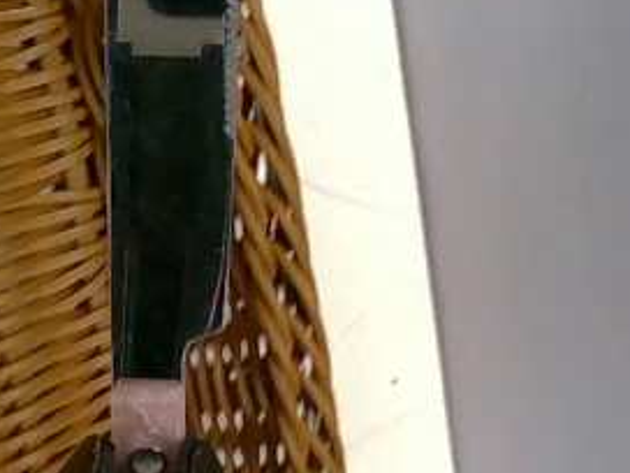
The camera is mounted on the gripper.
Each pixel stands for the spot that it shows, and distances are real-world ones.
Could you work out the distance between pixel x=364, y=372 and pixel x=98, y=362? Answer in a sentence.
Measured point to point, pixel x=364, y=372 and pixel x=98, y=362 are 12.1 centimeters apart.
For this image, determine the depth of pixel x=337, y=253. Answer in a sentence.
The distance from the camera to pixel x=337, y=253 comes out to 31.9 centimeters.
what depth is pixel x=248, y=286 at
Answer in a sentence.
From the lens, pixel x=248, y=286 is about 22.2 centimeters away.
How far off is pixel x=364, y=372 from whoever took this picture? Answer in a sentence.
Looking through the camera, pixel x=364, y=372 is about 32.9 centimeters away.
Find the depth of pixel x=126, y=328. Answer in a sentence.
In this image, the depth of pixel x=126, y=328 is roughly 12.2 centimeters.
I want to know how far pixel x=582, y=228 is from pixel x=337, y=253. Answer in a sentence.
Pixel x=337, y=253 lies at a distance from pixel x=582, y=228 of about 8.1 centimeters.
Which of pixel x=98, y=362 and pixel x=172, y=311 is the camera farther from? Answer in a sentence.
Checking pixel x=98, y=362 against pixel x=172, y=311, the farther from the camera turns out to be pixel x=98, y=362.
